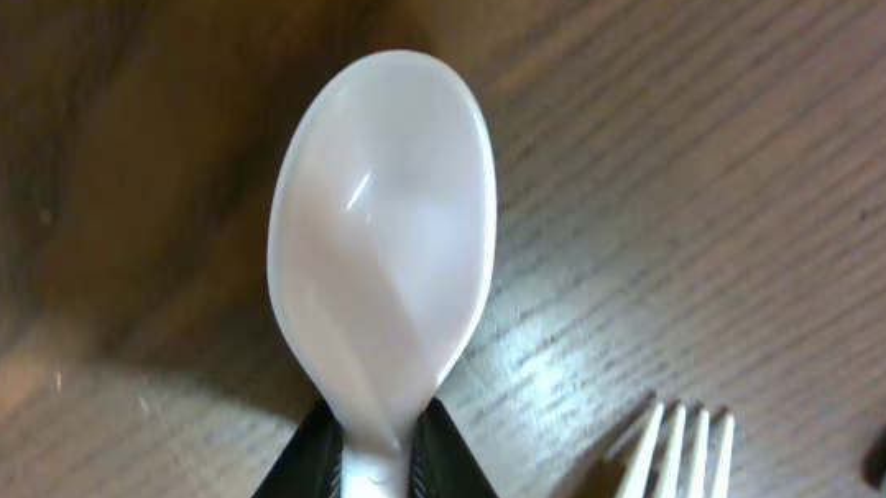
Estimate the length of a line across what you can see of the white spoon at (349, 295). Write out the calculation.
Real span ≈ 3.2 cm
Endpoints: (270, 295), (485, 295)
Span in pixels = 485 - 270 = 215 px
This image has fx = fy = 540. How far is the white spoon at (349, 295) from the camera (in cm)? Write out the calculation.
Distance = focal length * real span / span in pixels = 540 * 3.2 / 215 = 8.0 cm
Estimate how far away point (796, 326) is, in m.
0.096
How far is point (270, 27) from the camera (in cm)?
7.2
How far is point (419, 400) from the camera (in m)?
0.086
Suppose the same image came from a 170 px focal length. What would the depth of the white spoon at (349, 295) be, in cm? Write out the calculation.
Distance = focal length * real span / span in pixels = 170 * 3.2 / 215 = 2.5 cm
